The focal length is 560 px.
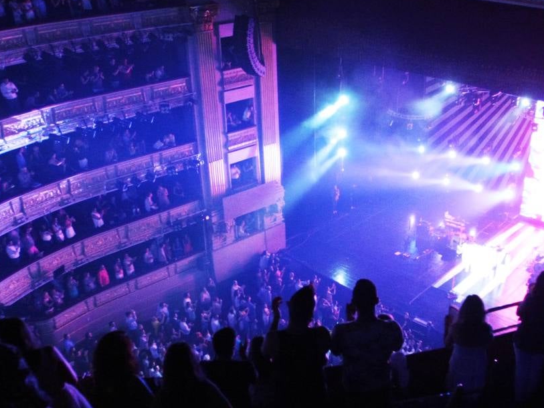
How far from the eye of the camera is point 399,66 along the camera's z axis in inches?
567

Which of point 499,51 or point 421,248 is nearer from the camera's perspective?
point 499,51

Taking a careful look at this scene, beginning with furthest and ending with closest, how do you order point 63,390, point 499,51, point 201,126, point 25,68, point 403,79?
point 403,79, point 201,126, point 25,68, point 499,51, point 63,390

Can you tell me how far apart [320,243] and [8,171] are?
36.1ft

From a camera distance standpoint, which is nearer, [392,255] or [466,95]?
[392,255]

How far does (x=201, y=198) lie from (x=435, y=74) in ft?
27.0

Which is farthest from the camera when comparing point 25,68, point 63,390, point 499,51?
point 25,68

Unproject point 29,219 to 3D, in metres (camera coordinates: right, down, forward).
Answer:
(-6.32, 0.42, 14.58)

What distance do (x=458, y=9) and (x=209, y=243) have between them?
10.1 metres

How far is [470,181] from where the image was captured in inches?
983

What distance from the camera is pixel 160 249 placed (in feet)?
57.9

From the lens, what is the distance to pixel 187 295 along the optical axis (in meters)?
17.7

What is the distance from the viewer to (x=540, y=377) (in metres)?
5.16

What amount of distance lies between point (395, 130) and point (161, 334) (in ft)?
45.7

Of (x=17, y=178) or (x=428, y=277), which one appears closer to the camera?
(x=17, y=178)

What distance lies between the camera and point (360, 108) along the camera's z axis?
22894mm

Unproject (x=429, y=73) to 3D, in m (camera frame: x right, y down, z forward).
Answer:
(3.81, -3.15, 13.88)

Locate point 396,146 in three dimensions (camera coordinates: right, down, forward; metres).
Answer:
(5.49, -2.53, 25.03)

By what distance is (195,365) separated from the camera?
3.62 metres

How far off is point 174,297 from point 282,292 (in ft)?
11.5

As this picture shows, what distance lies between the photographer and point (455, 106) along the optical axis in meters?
26.3

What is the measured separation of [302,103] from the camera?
19504mm

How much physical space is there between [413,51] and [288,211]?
8698 mm
